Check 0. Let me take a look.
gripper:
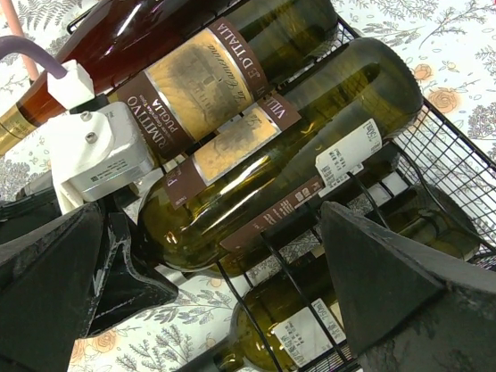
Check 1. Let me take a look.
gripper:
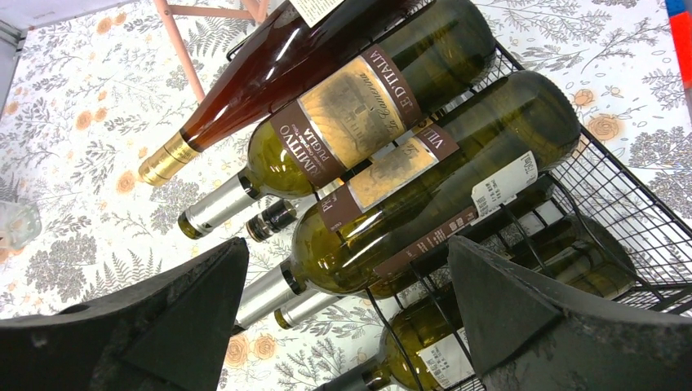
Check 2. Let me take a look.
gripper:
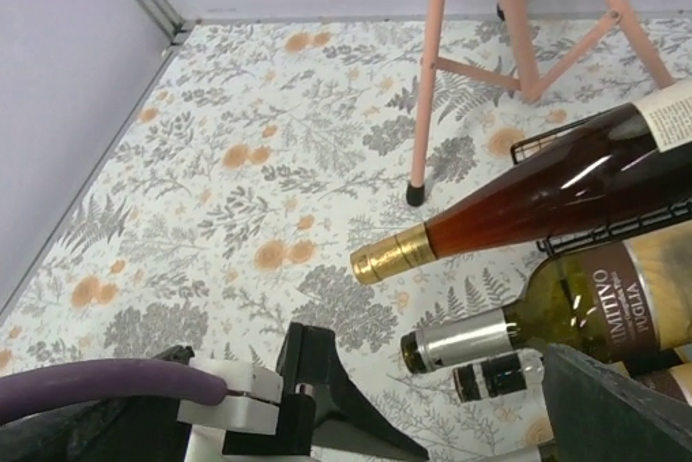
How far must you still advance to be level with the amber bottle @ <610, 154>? About 21.8 cm along the axis.
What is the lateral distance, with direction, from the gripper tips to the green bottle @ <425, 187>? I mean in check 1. Roughly 4.9 cm right.
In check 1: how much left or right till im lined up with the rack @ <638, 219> My estimate is 27.3 cm right.
